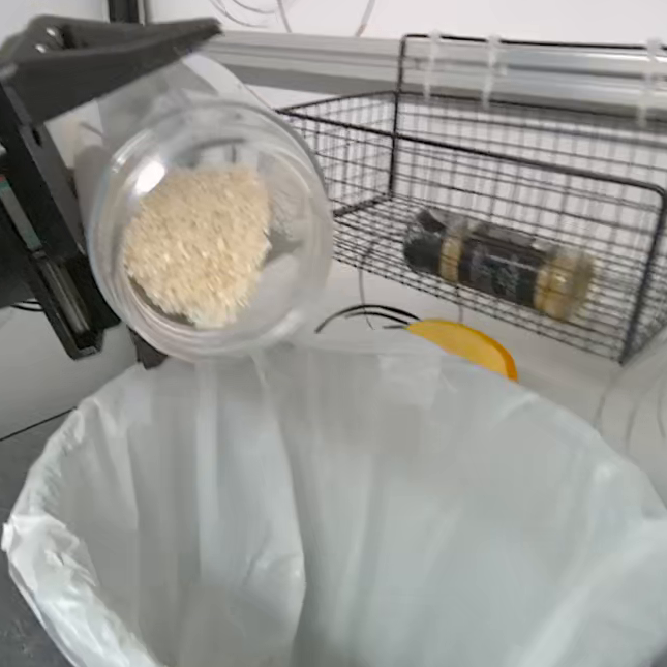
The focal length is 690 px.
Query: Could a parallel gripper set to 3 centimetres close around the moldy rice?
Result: No.
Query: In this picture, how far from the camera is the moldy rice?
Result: Around 22.6 centimetres.
